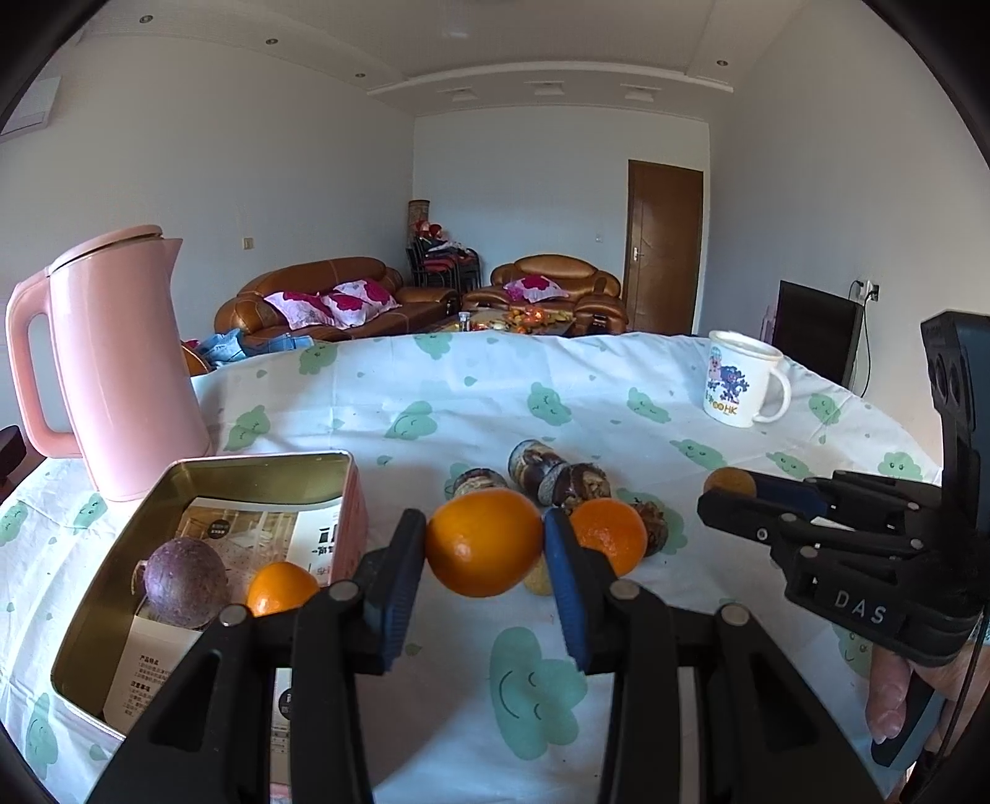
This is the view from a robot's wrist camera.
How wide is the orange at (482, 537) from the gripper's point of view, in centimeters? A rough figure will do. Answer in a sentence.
The orange at (482, 537) measures 4 cm across.
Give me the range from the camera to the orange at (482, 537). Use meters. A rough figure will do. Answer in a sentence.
The camera sees the orange at (482, 537) at a depth of 0.10 m.
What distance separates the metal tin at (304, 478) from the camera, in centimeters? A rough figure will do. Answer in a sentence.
The range from the camera to the metal tin at (304, 478) is 23 cm.
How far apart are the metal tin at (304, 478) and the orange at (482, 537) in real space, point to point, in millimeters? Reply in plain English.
Straight-line distance, the metal tin at (304, 478) to the orange at (482, 537): 178 mm.
